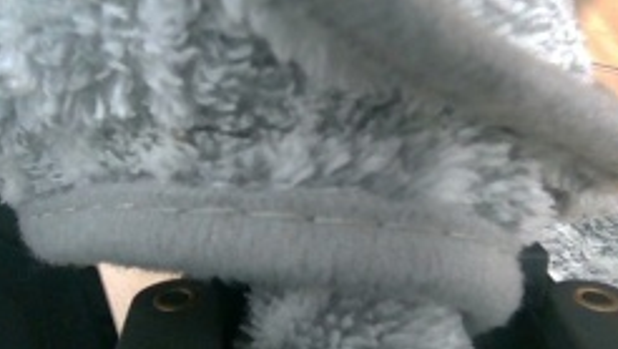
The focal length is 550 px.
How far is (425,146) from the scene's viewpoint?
68 mm

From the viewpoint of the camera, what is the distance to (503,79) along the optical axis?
0.065 metres

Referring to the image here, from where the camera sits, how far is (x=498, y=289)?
6.8 cm

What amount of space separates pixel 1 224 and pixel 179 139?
275 millimetres

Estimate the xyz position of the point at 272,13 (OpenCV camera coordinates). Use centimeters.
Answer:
(-0.4, -1.8, 6.2)

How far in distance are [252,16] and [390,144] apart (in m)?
0.023

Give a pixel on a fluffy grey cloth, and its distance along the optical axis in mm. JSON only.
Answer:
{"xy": [275, 89], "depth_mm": 66}

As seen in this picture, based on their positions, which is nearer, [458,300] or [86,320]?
[458,300]

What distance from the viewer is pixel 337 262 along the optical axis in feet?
0.213

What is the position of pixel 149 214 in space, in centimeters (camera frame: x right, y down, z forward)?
(-2.0, 0.5, 6.7)

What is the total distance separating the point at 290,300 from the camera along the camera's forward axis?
0.224 feet

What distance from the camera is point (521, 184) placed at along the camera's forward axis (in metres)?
0.070

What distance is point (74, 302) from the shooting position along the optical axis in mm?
272

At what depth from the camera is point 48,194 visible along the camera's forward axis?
0.072 meters
